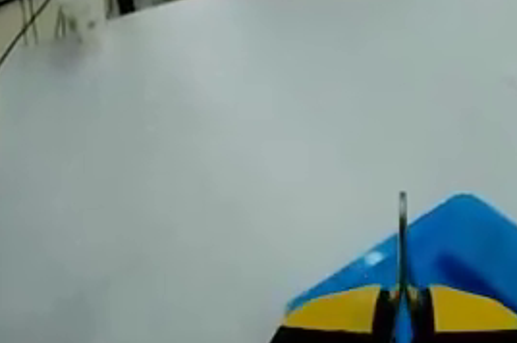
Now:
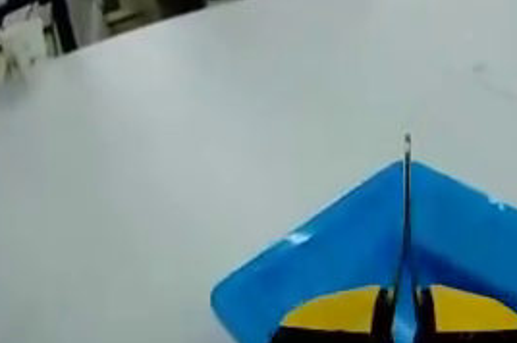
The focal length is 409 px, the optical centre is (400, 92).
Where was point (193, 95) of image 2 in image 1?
[257, 79]
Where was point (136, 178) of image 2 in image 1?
[199, 164]
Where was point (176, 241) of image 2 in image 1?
[239, 235]
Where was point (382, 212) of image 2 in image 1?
[439, 237]
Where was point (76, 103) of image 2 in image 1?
[136, 72]
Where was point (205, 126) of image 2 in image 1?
[269, 115]
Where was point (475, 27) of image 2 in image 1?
out of view
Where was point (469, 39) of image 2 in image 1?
out of view
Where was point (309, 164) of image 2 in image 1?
[369, 169]
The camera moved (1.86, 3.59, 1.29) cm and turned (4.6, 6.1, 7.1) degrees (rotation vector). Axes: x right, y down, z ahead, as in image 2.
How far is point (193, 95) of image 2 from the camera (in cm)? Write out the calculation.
In image 1: (257, 79)
Lens distortion: too large to triangulate
Estimated depth ≈ 37.2 cm
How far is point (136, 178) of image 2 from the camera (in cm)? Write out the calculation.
In image 1: (199, 164)
Lens distortion: too large to triangulate
Estimated depth ≈ 25.4 cm
